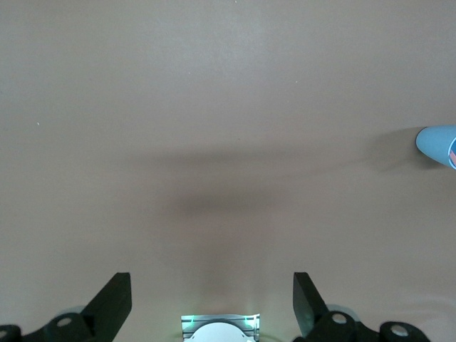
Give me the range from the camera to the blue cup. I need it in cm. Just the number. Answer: 48.4
